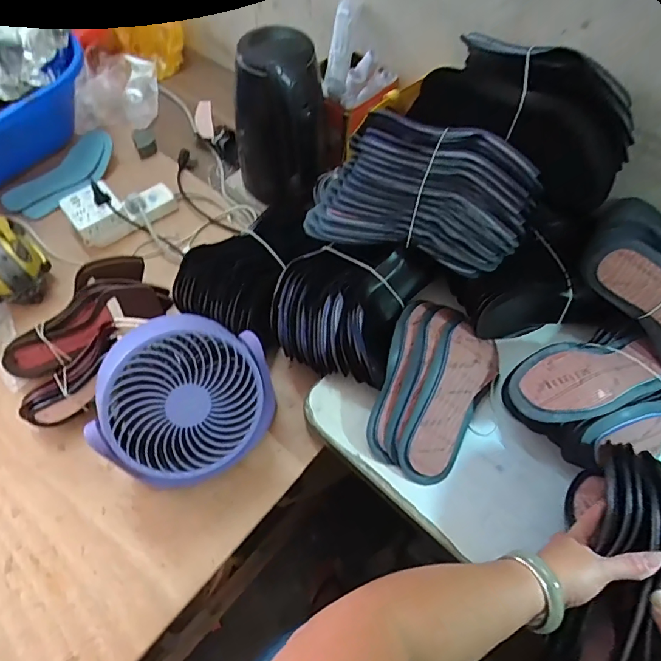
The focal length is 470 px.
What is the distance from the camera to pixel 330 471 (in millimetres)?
1043

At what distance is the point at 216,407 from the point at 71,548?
0.975 ft

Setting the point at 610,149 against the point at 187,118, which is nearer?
the point at 610,149

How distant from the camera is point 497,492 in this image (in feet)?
1.978

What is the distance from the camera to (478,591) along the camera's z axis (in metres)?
0.388

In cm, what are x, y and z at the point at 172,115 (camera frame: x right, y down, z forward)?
(-34.0, -46.2, 100.1)

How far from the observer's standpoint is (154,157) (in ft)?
3.097

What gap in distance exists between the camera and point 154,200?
0.851 m

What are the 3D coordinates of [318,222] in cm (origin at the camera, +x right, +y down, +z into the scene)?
(-1.8, -15.4, 66.5)

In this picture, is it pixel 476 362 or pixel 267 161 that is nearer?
pixel 476 362

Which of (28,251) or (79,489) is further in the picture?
(28,251)

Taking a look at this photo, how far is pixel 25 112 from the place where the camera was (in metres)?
0.795

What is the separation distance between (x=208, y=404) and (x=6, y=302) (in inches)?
18.49

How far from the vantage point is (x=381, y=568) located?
1191 millimetres

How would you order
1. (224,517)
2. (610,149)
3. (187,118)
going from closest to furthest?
(610,149) → (224,517) → (187,118)

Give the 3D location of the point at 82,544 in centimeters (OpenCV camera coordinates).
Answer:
(-32.6, 28.2, 61.4)

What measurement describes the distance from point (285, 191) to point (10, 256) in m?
0.437

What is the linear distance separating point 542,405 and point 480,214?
25.0cm

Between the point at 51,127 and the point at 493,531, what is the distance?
39.91 inches

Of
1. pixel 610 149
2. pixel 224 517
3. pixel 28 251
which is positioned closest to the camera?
pixel 610 149

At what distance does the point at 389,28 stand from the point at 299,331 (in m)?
0.504

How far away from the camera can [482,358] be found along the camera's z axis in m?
0.644

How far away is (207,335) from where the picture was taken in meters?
0.525
